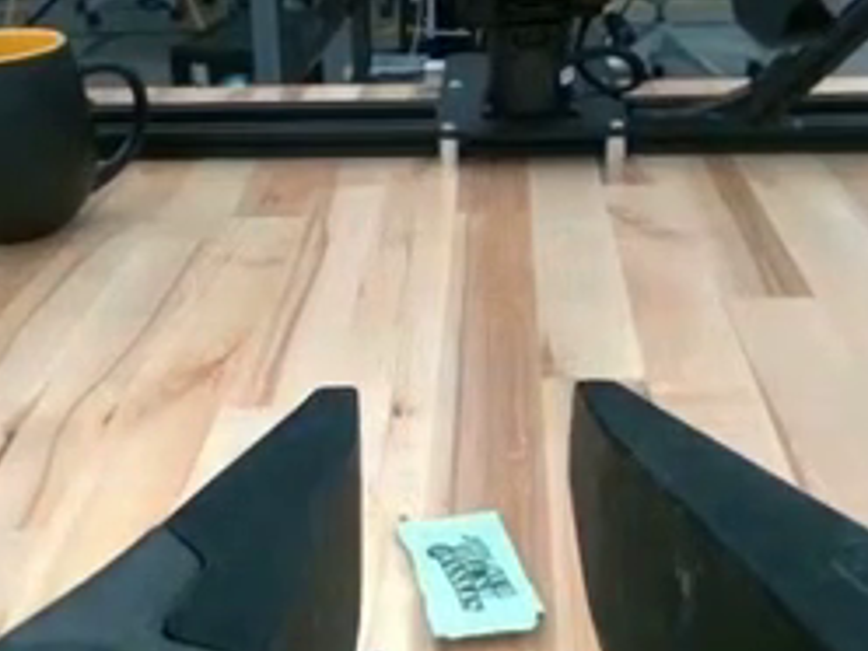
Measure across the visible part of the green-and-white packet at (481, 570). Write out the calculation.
Real size ≈ 3.1 cm
Edges: (425, 590), (514, 559)
Apparent size = √((514 − 425)² + (590 − 559)²) = 94 px
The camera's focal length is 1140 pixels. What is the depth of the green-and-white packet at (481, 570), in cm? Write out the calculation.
Distance = focal length × real size / apparent size = 1140 × 3.1 / 94 = 37.6 cm
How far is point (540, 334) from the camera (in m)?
0.51
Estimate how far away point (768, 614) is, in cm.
6.6
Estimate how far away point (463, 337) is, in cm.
51.4
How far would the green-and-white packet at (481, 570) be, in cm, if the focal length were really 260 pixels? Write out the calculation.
Distance = focal length × real size / apparent size = 260 × 3.1 / 94 = 8.6 cm
